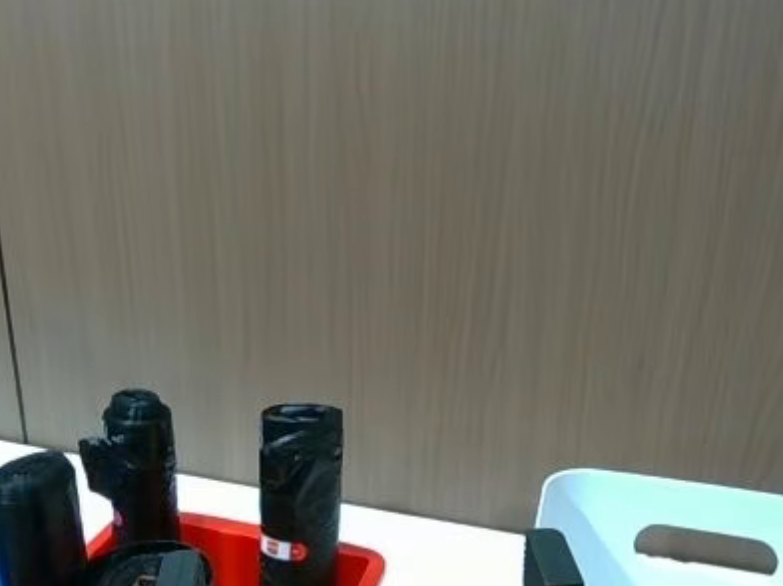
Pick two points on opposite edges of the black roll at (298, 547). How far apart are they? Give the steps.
True span: about 4.1 cm
Opposite edges: (261, 547), (335, 547)
Apparent span = 335 - 261 = 74 px
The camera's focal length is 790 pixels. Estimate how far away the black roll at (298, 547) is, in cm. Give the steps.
Distance = focal length * true span / apparent span = 790 * 4.1 / 74 = 43.8 cm
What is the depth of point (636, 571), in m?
0.476
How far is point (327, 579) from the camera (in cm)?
44.0
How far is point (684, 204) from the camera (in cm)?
50.8
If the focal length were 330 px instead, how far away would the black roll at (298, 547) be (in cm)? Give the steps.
Distance = focal length * true span / apparent span = 330 * 4.1 / 74 = 18.3 cm
